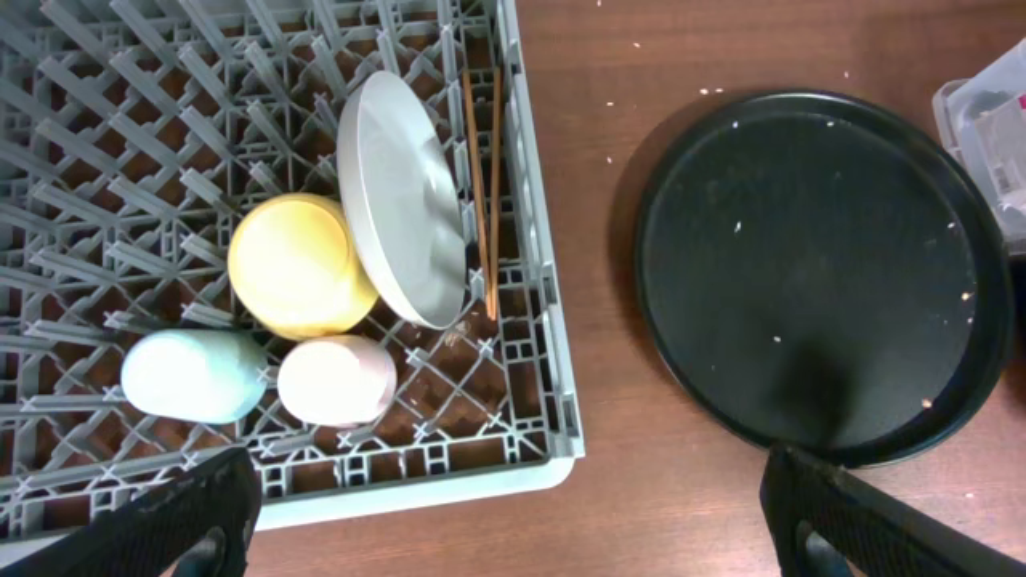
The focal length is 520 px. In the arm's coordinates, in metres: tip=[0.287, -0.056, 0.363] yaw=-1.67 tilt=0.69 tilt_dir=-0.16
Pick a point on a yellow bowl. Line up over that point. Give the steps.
Yellow bowl: pixel (297, 265)
Where the gripper would land: (491, 424)
Error right in the picture: about -0.144 m
Error up in the picture: about 0.112 m
Picture right, in the arm's axes = (cos(yaw), sin(yaw)) = (cos(-1.67), sin(-1.67)) = (-0.099, -0.995)
Picture up, in the arm's axes = (-sin(yaw), cos(yaw)) = (0.995, -0.099)
Move = error right * picture right + error up * picture up = -0.144 * (-0.099, -0.995) + 0.112 * (0.995, -0.099) = (0.126, 0.132) m
New position = tip + move = (0.287, -0.056) + (0.126, 0.132) = (0.413, 0.076) m
Distance to move = sqrt(0.126^2 + 0.132^2) = 0.182 m
Lined up to begin with (within 0.02 m)? 0.182 >= 0.02, so no
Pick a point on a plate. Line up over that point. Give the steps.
Plate: pixel (403, 199)
Where the gripper would land: (491, 424)
Error right in the picture: about -0.071 m
Error up in the picture: about 0.166 m
Picture right, in the arm's axes = (cos(yaw), sin(yaw)) = (cos(-1.67), sin(-1.67)) = (-0.099, -0.995)
Picture up, in the arm's axes = (-sin(yaw), cos(yaw)) = (0.995, -0.099)
Move = error right * picture right + error up * picture up = -0.071 * (-0.099, -0.995) + 0.166 * (0.995, -0.099) = (0.172, 0.054) m
New position = tip + move = (0.287, -0.056) + (0.172, 0.054) = (0.459, -0.002) m
Distance to move = sqrt(0.172^2 + 0.054^2) = 0.180 m
Lined up to begin with (within 0.02 m)? 0.180 >= 0.02, so no
